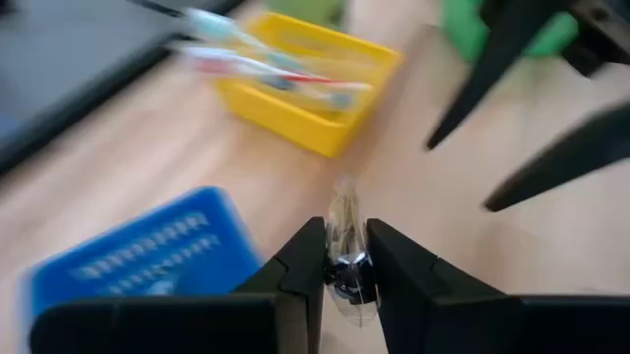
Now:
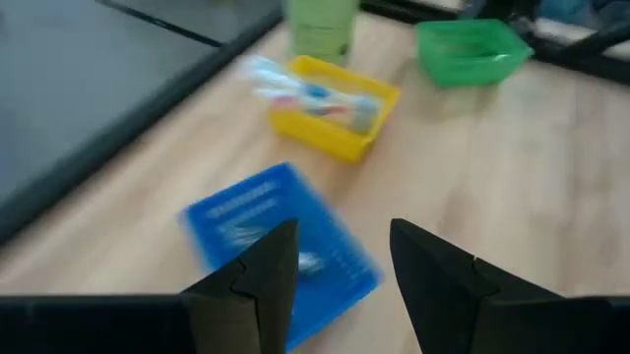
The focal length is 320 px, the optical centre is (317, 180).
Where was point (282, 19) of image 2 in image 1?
out of view
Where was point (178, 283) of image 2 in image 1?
out of view
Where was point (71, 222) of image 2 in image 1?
out of view
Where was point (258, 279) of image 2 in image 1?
on the gripper
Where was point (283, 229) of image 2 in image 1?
on the gripper
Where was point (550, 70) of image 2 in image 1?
out of view
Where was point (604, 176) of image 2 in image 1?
out of view
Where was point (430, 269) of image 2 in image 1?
on the gripper
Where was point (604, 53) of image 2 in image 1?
out of view
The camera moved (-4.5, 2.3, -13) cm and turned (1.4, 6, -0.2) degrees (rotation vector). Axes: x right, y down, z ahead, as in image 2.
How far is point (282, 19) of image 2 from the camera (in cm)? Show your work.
Match in image 1: out of view, so can't triangulate
Depth ≈ 61.3 cm
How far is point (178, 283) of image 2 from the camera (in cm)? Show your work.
Match in image 1: out of view, so can't triangulate
Depth ≈ 30.3 cm
